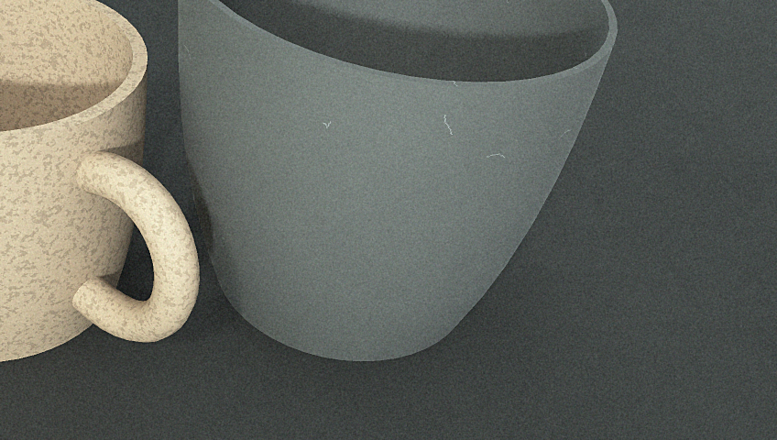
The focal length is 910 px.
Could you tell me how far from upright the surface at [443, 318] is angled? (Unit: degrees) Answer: 14°
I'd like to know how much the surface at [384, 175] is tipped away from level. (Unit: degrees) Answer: 88°
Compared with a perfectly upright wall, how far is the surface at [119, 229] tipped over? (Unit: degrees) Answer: 5°
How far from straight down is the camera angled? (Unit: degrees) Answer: 53°
